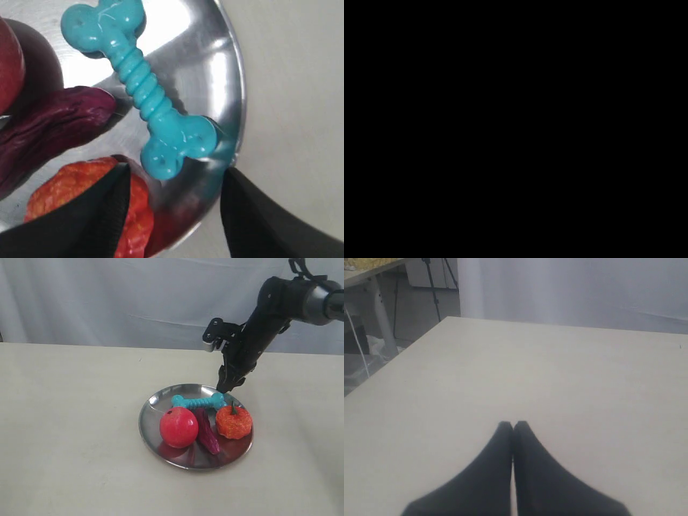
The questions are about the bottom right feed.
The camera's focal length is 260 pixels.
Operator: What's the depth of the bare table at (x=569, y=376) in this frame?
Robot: approximately 47 centimeters
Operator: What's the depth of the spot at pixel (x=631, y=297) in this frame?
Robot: approximately 82 centimeters
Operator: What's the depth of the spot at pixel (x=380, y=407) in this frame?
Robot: approximately 41 centimeters
